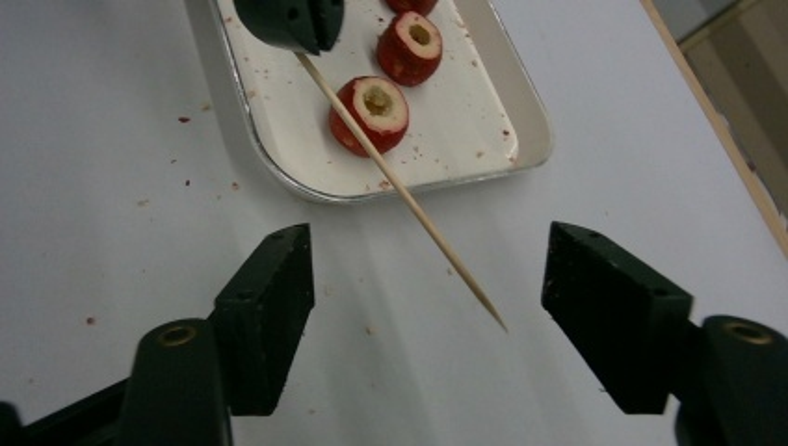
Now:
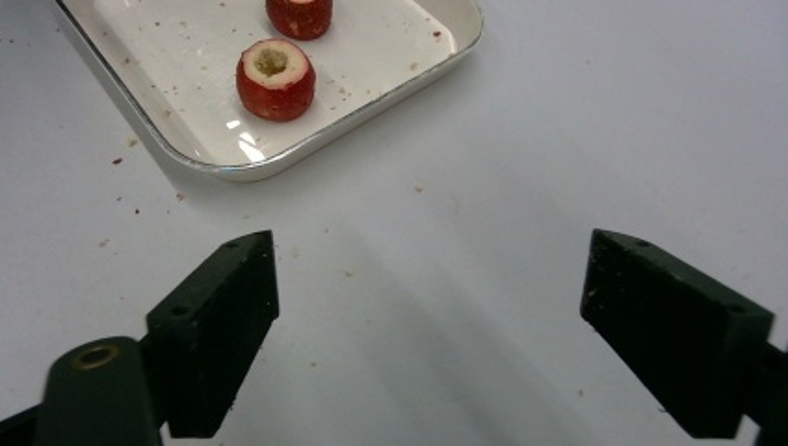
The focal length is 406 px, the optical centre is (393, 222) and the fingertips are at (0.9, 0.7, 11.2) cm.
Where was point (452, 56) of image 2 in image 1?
[517, 167]
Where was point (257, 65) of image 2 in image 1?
[364, 98]
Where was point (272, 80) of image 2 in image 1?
[373, 120]
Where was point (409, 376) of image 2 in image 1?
out of view
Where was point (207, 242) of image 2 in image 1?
[246, 245]
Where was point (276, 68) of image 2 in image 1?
[375, 105]
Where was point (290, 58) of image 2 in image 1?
[395, 106]
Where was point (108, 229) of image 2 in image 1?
[152, 189]
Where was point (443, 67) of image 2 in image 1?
[509, 174]
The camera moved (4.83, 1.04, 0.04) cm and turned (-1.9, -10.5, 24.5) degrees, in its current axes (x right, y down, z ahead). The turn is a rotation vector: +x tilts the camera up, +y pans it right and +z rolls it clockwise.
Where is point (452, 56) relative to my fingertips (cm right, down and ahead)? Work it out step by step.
Same point in image 1: (517, 167)
Lens distortion: small
Without the rotation = (517, 167) rotated by (1.9, 10.5, -24.5) degrees = (562, 83)
Shift in x = 562 - 452 = 110 px
Pixels from centre = 562 - 393 = 169 px
Depth = (focal length × move right - pixels from centre × move ahead) / shift = (406 × 4.83 - 169 × 0.04) / 110 = (1960.98 - 6.76) / 110 = 1954.22 / 110 = 17.8 cm
Right of the camera = (x - centre x) × depth / focal length = (452 - 393) × 17.8 / 406 = 2.6 cm
Down from the camera = (y - centre y) × depth / focal length = (56 - 222) × 17.8 / 406 = -7.3 cm
Offset = (right, down, depth) - fingertips = (2.6, -7.3, 17.8) - (0.9, 0.7, 11.2) = (1.7, -8.0, 6.6) cm
Between the fingers? no
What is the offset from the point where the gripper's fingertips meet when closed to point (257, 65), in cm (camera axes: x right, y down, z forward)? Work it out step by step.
Same point in image 1: (364, 98)
Lens distortion: small
Without the rotation = (364, 98) rotated by (1.9, 10.5, -24.5) degrees = (384, 92)
Shift in x = 384 - 257 = 127 px
Pixels from centre = 384 - 393 = -9 px
Depth = (focal length × move right - pixels from centre × move ahead) / shift = (406 × 4.83 - (-9) × 0.04) / 127 = (1960.98 - (-0.36)) / 127 = 1961.34 / 127 = 15.4 cm
Right of the camera = (x - centre x) × depth / focal length = (257 - 393) × 15.4 / 406 = -5.2 cm
Down from the camera = (y - centre y) × depth / focal length = (65 - 222) × 15.4 / 406 = -6.0 cm
Offset = (right, down, depth) - fingertips = (-5.2, -6.0, 15.4) - (0.9, 0.7, 11.2) = (-6.1, -6.7, 4.2) cm
Between the fingers? no
